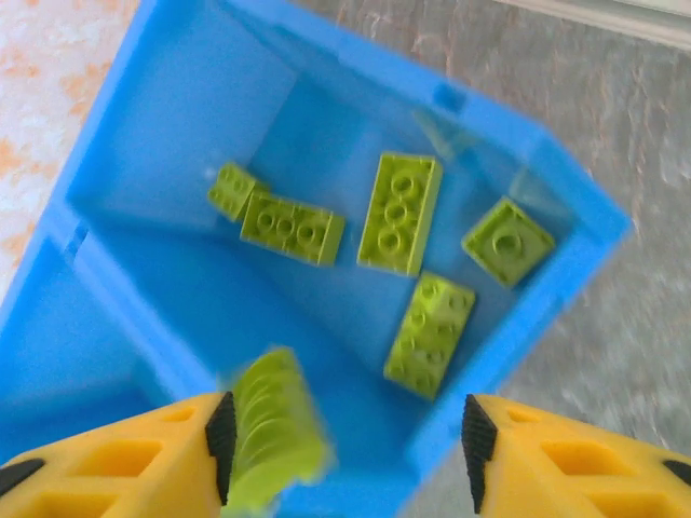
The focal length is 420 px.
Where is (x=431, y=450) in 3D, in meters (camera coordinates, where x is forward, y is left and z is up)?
(0.186, -0.036, -0.086)

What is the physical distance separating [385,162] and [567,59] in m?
0.11

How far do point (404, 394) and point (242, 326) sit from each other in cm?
9.9

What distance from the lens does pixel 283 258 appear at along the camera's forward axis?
292mm

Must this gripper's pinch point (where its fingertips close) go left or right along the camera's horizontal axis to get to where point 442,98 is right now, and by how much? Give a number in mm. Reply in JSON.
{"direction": "right", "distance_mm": 30}

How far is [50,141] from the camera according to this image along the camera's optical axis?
0.34 metres

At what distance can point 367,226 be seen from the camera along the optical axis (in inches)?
9.41

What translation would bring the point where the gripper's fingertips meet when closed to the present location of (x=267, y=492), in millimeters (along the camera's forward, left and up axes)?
(2, 19, -19)

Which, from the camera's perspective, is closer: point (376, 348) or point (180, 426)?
point (180, 426)

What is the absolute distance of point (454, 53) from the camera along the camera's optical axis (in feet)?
0.82

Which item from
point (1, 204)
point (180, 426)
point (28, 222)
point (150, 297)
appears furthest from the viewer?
point (28, 222)

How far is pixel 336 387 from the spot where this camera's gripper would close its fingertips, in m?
0.13

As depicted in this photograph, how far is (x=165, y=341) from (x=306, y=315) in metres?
0.11

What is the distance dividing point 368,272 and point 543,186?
13.4 cm

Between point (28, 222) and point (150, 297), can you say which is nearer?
point (150, 297)

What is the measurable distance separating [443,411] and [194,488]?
0.445 feet

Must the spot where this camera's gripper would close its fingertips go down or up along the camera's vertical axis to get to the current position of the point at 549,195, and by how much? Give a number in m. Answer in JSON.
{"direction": "up", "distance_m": 0.058}

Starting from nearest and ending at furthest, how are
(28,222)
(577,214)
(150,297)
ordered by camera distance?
1. (577,214)
2. (150,297)
3. (28,222)

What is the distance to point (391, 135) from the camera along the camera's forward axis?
0.852 feet

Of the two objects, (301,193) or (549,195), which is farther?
(301,193)

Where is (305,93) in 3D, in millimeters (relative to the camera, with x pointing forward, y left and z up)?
(290, 31, 112)

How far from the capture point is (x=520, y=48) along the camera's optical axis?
0.771 feet

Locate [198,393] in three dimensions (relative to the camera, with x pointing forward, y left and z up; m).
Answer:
(0.174, 0.063, -0.057)

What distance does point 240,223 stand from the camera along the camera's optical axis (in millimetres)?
309

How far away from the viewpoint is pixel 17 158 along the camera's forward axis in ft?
1.08

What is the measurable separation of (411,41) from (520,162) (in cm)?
17.1

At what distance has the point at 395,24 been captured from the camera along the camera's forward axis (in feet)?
0.89
